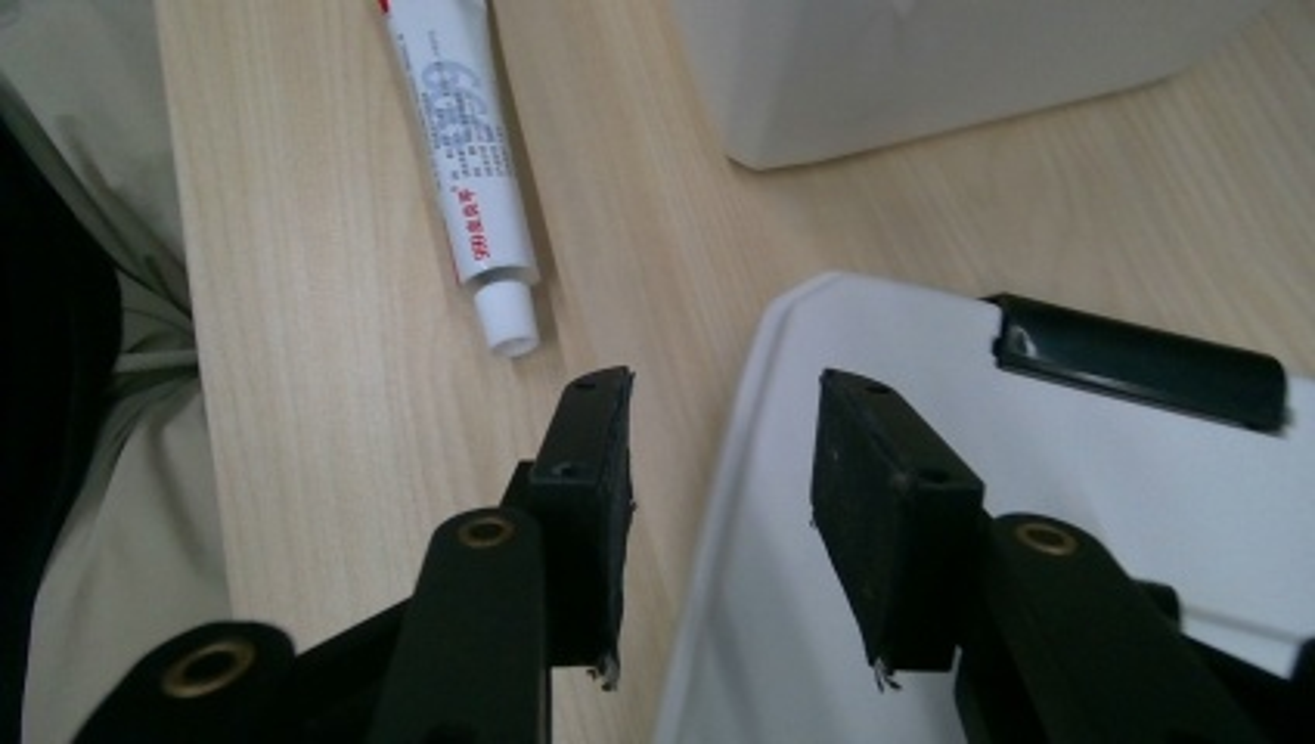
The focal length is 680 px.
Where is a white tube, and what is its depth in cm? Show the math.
Location: (451, 91)
Endpoints: (434, 182), (509, 161)
Apparent size = √((509 - 434)² + (182 - 161)²) = 78 px
Physical size ≈ 2.1 cm
Depth = focal length · physical size / apparent size = 680 · 2.1 / 78 = 18.3 cm
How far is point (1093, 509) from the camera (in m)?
0.153
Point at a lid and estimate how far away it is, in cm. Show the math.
Location: (503, 302)
Endpoints: (499, 284), (516, 354)
Apparent size = √((516 - 499)² + (354 - 284)²) = 72 px
Physical size ≈ 1.9 cm
Depth = focal length · physical size / apparent size = 680 · 1.9 / 72 = 17.9 cm
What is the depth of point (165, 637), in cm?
23.9
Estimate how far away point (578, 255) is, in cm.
19.7
